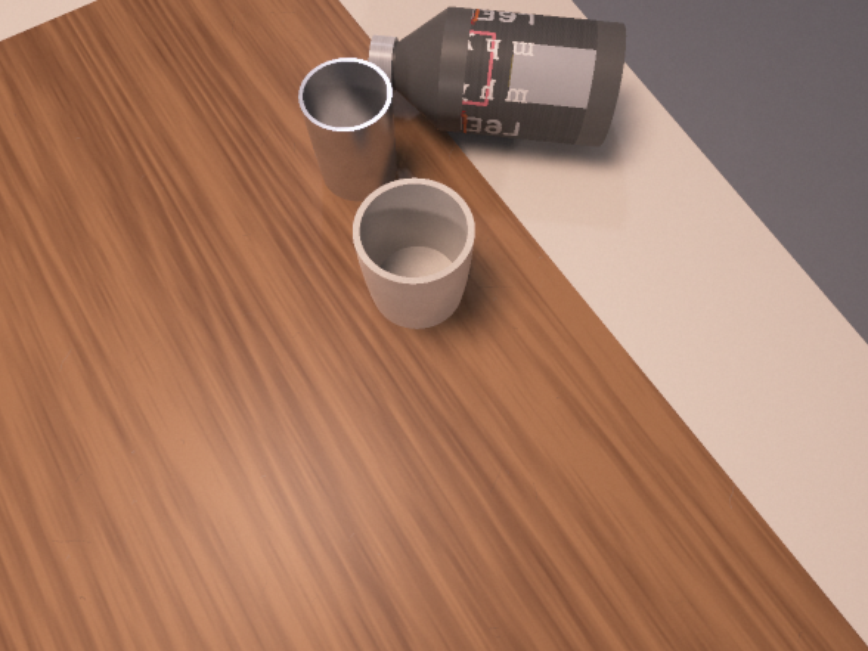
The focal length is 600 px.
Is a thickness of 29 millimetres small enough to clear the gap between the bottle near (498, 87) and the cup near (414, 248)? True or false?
True
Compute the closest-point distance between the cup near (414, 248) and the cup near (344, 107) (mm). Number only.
34
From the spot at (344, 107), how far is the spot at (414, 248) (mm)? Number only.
91
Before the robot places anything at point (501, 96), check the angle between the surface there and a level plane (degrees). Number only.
64
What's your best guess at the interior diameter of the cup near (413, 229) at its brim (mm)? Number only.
51
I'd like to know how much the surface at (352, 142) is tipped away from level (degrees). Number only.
89
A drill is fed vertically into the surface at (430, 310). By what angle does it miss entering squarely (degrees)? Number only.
86
